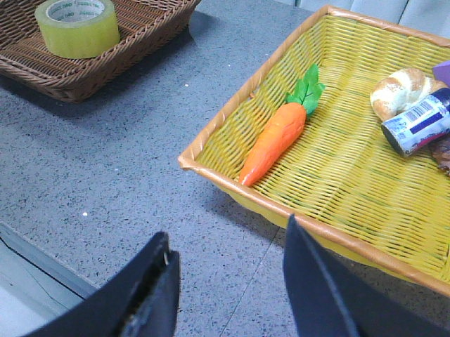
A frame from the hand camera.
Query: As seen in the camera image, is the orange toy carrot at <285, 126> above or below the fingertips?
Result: above
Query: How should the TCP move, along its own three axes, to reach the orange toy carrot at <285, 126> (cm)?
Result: 6.6 right, 3.1 down and 28.5 forward
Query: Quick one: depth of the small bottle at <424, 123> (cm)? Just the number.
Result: 38.2
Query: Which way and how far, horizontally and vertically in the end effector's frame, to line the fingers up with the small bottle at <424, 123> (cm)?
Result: 21.5 right and 2.5 down
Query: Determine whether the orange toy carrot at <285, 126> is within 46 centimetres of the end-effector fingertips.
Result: yes
